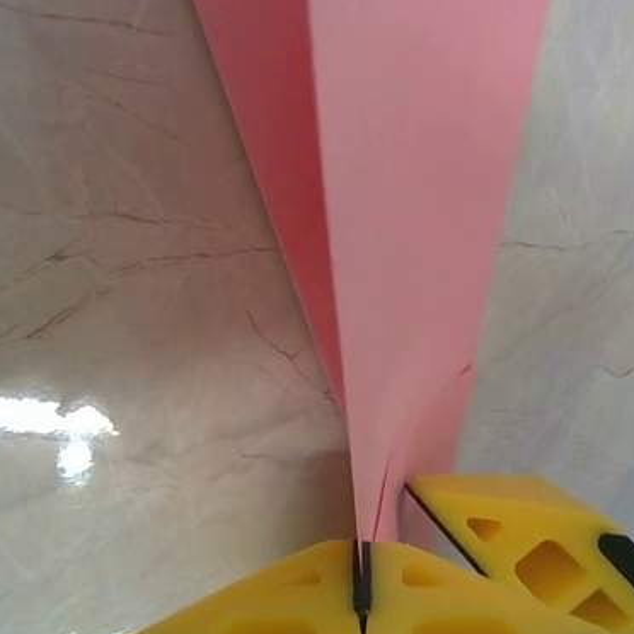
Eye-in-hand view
Along the approach direction, how far must the gripper still advance to reach the salmon-pink paper sheet at <374, 41>? -> Approx. 5.0 centimeters.
For the fingers to point straight at the salmon-pink paper sheet at <374, 41>, how much horizontal and vertical travel is needed? -> Right 0.2 centimeters / up 6.6 centimeters.
